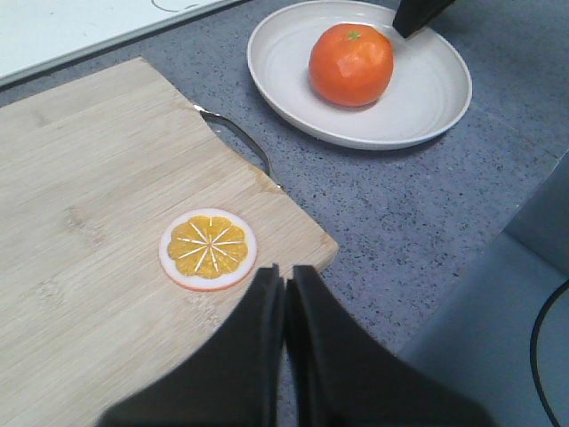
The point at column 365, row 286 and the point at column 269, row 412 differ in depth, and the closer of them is the point at column 269, row 412.
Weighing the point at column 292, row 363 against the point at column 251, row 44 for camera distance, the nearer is the point at column 292, row 363.
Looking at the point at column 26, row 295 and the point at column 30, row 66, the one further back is the point at column 30, row 66.
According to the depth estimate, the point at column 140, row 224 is twenty-eight centimetres from the camera.
